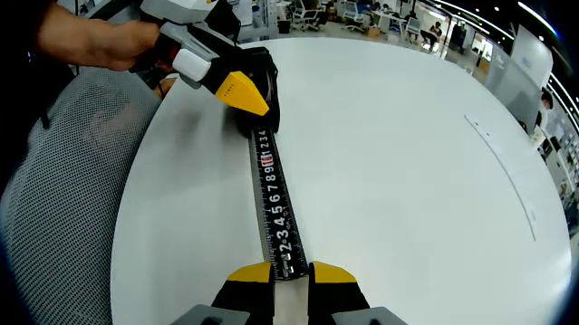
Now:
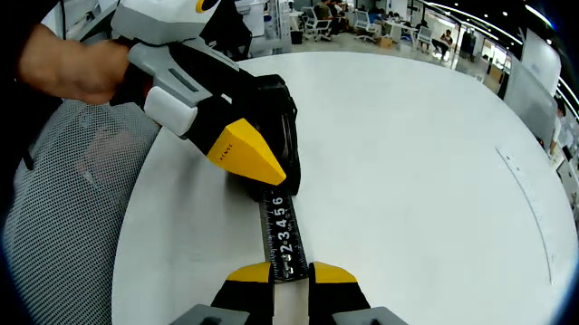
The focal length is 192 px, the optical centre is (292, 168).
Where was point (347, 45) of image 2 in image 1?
[334, 34]
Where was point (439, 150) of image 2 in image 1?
[404, 112]
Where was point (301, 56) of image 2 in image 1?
[288, 41]
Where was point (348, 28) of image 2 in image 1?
[336, 18]
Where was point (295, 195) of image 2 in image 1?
[277, 132]
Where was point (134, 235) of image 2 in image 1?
[140, 182]
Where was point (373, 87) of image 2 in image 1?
[348, 65]
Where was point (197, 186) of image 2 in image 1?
[197, 137]
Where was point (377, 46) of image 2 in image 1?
[364, 36]
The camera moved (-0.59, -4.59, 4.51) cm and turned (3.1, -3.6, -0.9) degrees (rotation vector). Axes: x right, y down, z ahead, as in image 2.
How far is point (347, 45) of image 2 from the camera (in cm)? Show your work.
Same point in image 1: (334, 34)
Lens distortion: too large to triangulate
Estimated depth ≈ 313.6 cm
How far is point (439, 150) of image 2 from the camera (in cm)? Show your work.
Same point in image 1: (404, 112)
Lens distortion: too large to triangulate
Estimated depth ≈ 19.7 cm
